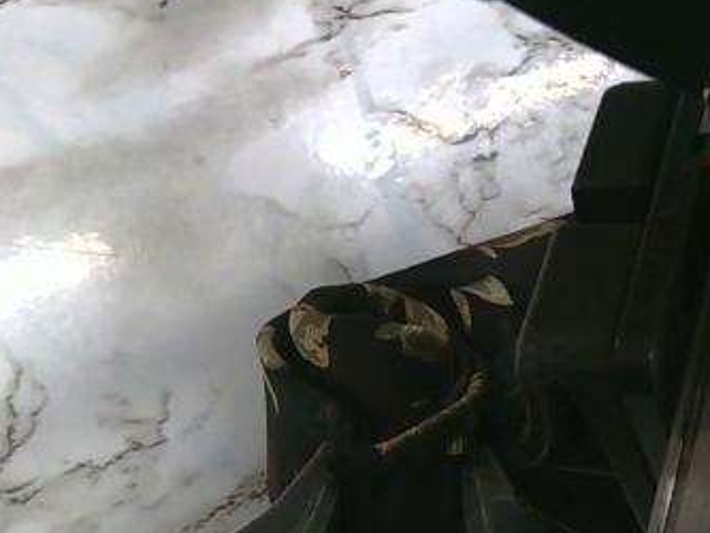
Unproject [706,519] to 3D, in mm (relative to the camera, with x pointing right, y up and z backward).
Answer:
(36, -25, -79)

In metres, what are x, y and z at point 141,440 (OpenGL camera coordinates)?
(-0.049, -0.041, -0.197)

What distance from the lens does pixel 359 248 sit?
21.1 cm

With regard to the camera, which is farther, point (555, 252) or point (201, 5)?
point (201, 5)

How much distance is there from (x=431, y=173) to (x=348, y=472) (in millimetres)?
110

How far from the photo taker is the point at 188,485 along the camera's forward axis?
199mm

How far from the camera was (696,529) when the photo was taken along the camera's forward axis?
7.9cm

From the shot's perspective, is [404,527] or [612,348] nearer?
[612,348]

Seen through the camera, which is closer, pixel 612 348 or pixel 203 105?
pixel 612 348

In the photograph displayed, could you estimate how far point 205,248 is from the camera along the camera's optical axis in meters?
0.203

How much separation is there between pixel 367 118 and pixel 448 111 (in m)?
0.021

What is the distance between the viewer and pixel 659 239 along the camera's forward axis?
0.309ft

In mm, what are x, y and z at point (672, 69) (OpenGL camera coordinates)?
(25, 16, -66)

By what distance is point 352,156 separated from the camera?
0.212m

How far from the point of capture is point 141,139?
0.202 meters

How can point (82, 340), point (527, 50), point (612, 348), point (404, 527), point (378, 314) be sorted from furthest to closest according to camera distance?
point (527, 50) > point (82, 340) > point (378, 314) > point (404, 527) > point (612, 348)

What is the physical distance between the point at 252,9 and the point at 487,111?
0.206 feet

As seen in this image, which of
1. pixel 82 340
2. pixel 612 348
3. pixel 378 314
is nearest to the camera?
pixel 612 348

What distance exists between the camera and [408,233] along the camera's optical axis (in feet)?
0.702

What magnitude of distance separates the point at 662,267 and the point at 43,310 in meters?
0.147

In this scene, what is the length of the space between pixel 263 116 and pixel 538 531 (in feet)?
0.449

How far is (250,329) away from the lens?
0.670 feet

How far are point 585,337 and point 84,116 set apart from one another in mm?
144
